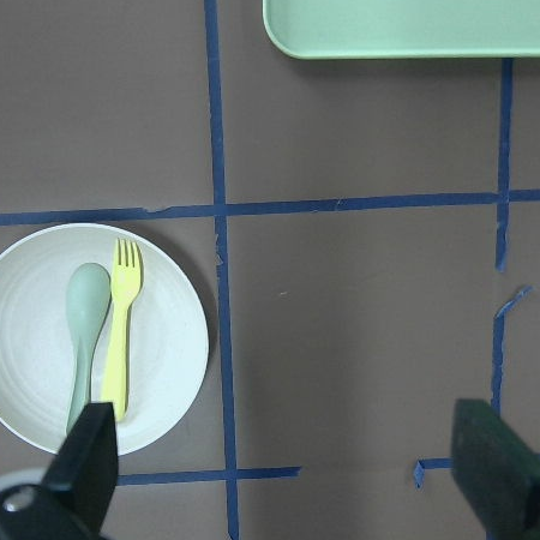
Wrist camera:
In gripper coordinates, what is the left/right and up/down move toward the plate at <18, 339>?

Left 0.208 m, then down 0.076 m

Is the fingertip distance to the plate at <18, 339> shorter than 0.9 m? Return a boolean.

True

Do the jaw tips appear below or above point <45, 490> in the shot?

Above

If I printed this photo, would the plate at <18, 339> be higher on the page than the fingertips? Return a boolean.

True

